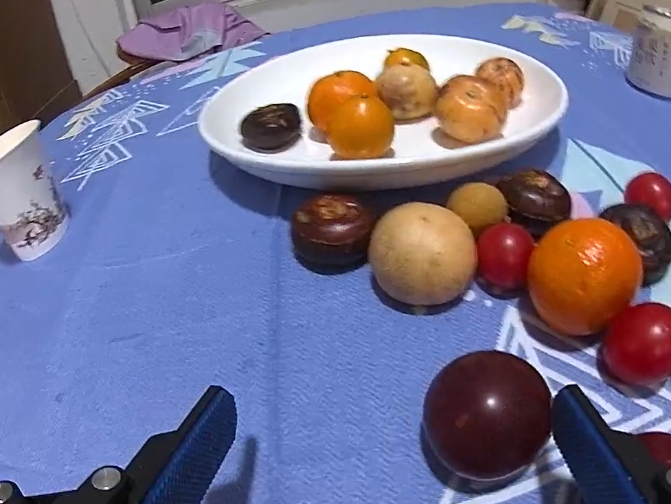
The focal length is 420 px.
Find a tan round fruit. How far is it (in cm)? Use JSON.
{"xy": [421, 252], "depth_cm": 16.1}
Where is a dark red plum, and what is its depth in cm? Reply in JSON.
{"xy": [486, 425], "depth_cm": 10.5}
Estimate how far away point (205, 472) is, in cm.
9.1
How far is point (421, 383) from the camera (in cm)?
15.1
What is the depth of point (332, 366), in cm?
15.8
